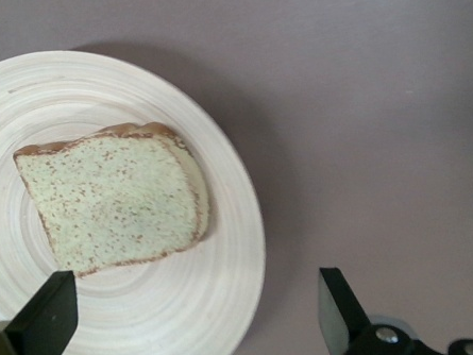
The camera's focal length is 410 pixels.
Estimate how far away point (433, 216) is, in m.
0.319
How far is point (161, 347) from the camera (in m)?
0.351
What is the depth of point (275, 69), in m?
0.317
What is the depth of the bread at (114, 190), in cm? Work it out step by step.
True size ≈ 11.1 cm
Opposite edges: (100, 130), (131, 263)
Size in the image = √((131 - 100)² + (263 - 130)²) = 137 px
Depth = focal length · true size / size in the image = 410 · 11.1 / 137 = 33.2 cm
